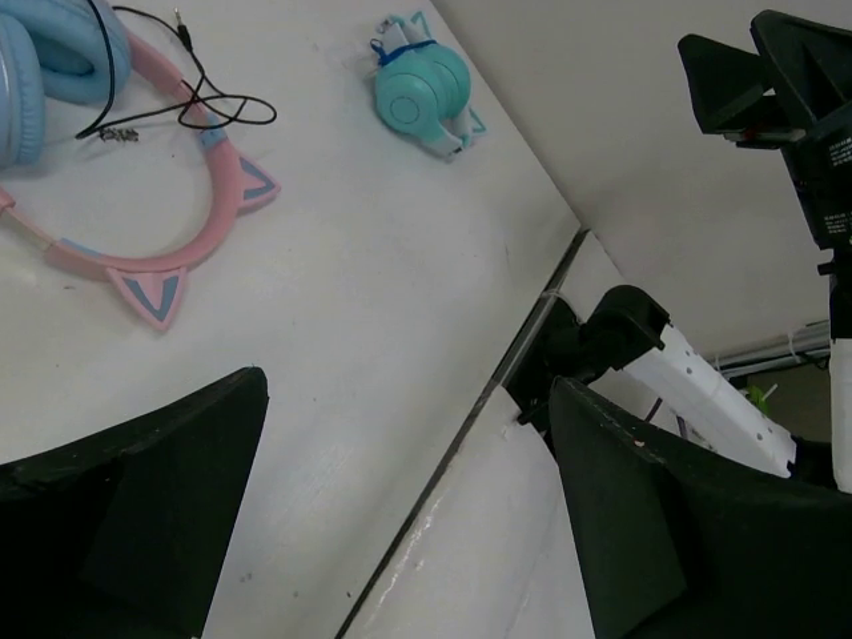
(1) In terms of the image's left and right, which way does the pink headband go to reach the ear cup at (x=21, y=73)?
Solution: left
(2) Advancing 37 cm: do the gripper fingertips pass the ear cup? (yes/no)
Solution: Yes
